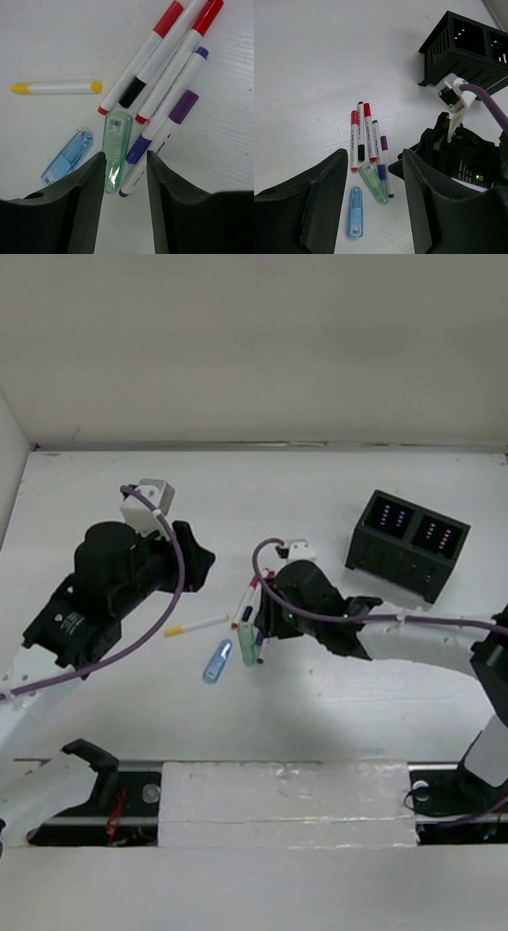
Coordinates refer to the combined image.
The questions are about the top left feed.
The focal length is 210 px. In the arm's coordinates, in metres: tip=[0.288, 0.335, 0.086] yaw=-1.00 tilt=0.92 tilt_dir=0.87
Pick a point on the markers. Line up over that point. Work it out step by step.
Markers: pixel (181, 83)
Where the gripper would land: (148, 148)
Gap right in the picture ≈ 0.032 m
Gap up in the picture ≈ 0.057 m
Picture right, in the arm's axes = (cos(yaw), sin(yaw)) = (cos(-1.00), sin(-1.00)) = (0.540, -0.841)
Picture up, in the arm's axes = (-sin(yaw), cos(yaw)) = (0.841, 0.540)
Move = gap right · picture right + gap up · picture up = 0.032 · (0.540, -0.841) + 0.057 · (0.841, 0.540) = (0.065, 0.004) m
Goal = tip + move = (0.288, 0.335) + (0.065, 0.004) = (0.353, 0.339) m
Distance to move = √(0.065² + 0.004²) = 0.065 m
Lined up before moving (within 0.02 m)? 0.065 ≥ 0.02, so no
